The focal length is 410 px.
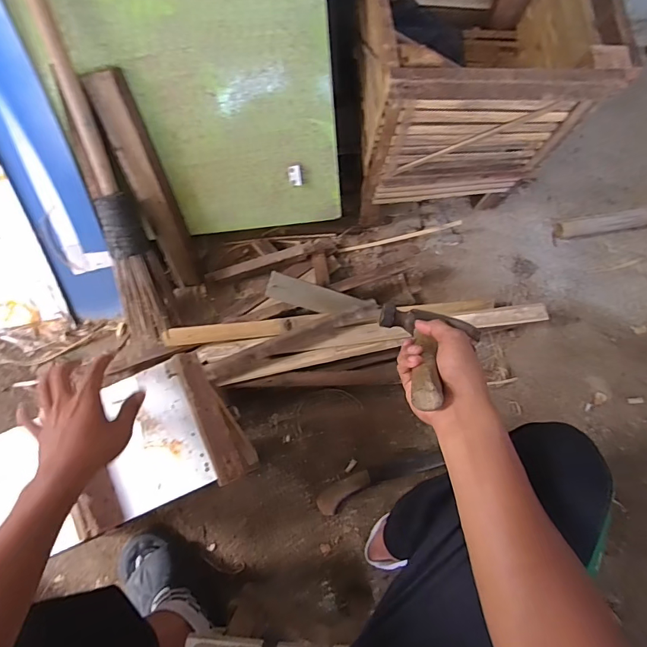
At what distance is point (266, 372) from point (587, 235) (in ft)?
2.518

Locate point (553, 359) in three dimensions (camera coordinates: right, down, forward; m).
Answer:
(0.496, 0.080, 0.877)

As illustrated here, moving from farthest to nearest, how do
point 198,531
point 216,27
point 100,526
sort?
point 198,531 → point 216,27 → point 100,526

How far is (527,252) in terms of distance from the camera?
3.078ft

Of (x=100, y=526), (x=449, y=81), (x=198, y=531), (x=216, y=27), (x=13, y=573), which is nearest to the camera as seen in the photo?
(x=13, y=573)

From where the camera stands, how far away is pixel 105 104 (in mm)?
721

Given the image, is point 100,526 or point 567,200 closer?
point 100,526

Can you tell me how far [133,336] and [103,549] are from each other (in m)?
0.430

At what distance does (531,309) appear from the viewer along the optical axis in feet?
2.680

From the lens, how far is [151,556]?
0.753 metres

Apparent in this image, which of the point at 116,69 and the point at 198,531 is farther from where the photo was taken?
the point at 198,531

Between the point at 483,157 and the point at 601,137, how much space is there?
455mm

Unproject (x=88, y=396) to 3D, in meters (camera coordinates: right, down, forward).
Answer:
(-0.258, 0.082, 0.458)

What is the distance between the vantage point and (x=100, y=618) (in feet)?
1.920

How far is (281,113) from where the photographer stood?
0.763 m

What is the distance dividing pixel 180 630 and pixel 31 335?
671 millimetres

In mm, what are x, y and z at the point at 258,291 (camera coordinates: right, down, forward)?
(-139, -66, 903)

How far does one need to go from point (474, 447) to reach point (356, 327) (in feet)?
1.602

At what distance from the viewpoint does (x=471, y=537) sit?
0.350 metres

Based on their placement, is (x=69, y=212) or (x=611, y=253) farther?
(x=611, y=253)

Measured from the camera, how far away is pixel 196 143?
2.572 feet

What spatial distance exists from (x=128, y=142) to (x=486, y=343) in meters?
0.782

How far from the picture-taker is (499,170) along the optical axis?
789mm
